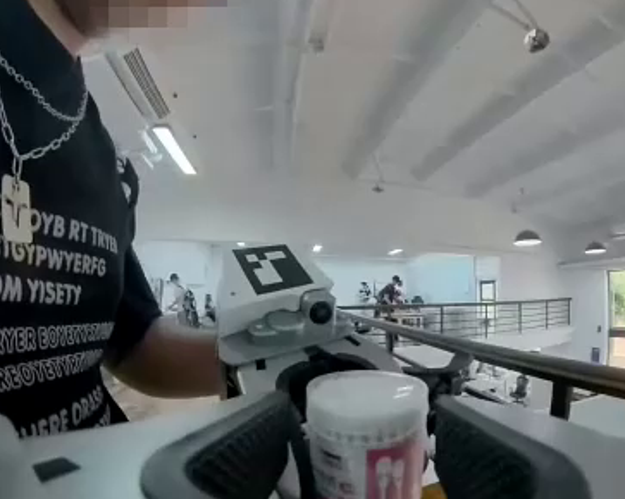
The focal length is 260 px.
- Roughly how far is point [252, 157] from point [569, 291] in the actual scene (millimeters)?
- 7045 millimeters
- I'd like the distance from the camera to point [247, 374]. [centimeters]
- 15.3 centimeters
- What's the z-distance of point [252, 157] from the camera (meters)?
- 4.333 meters
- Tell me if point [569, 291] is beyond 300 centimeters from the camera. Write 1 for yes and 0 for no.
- 1
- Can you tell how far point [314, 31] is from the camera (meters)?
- 1.910 meters
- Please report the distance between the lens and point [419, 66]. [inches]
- 91.8 inches
